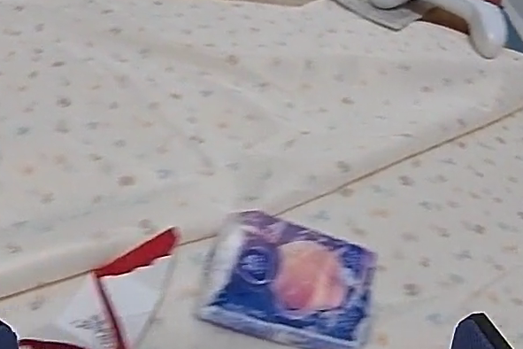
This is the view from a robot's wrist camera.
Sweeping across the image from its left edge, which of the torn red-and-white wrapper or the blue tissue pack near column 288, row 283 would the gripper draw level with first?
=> The torn red-and-white wrapper.
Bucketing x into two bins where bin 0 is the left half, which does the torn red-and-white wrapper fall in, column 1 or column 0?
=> Column 0.
